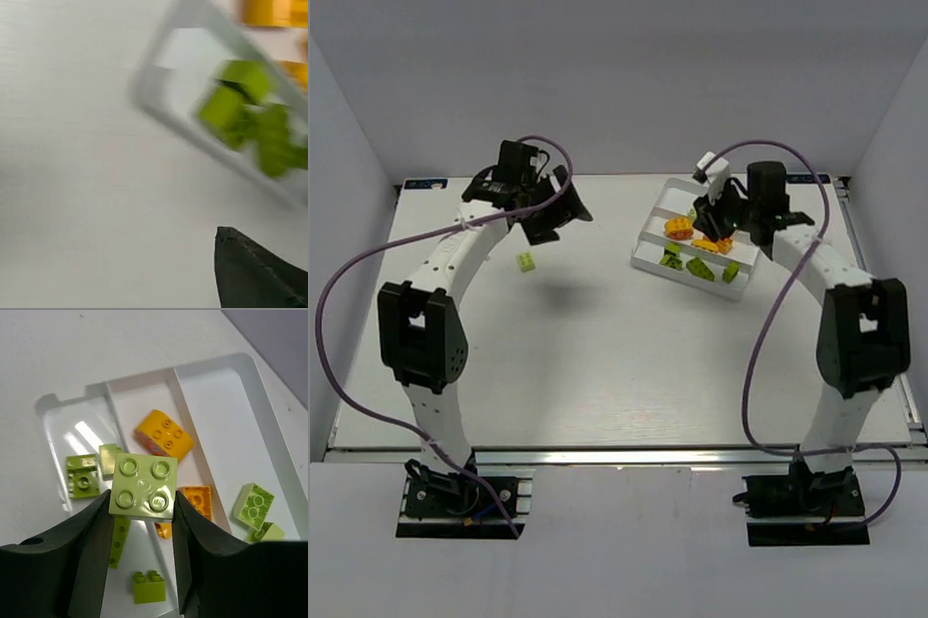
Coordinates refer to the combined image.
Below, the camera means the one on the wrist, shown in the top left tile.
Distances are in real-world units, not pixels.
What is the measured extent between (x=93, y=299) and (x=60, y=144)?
0.457 ft

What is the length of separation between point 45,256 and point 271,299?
26.5 cm

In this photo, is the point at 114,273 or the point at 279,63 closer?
the point at 114,273

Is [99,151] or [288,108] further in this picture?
[288,108]

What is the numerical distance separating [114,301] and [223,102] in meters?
0.190

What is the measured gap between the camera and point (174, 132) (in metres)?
0.380

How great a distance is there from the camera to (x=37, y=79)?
0.976 ft

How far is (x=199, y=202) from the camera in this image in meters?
0.419

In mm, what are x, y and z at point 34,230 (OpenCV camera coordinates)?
(-87, 56, 323)

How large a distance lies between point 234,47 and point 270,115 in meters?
0.072

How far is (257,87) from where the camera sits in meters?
0.373

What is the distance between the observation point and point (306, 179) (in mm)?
503

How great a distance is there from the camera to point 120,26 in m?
0.325

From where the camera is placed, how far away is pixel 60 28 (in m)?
0.299

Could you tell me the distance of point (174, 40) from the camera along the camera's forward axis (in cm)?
35.5

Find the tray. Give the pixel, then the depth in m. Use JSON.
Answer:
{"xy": [159, 93], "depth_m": 0.360}

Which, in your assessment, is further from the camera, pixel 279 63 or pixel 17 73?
pixel 279 63

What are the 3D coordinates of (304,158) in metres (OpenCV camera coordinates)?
(0.145, 0.005, 0.457)
